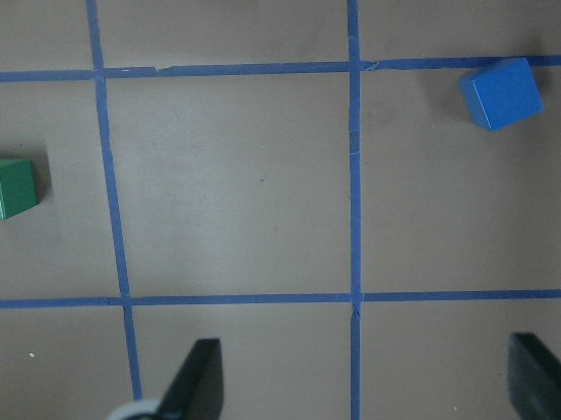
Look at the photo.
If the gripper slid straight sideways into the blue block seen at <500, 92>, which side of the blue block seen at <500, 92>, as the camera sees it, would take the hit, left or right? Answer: Left.
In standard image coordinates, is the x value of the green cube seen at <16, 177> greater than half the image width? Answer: No.
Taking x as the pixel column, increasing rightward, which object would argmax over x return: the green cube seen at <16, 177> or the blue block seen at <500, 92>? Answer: The blue block.
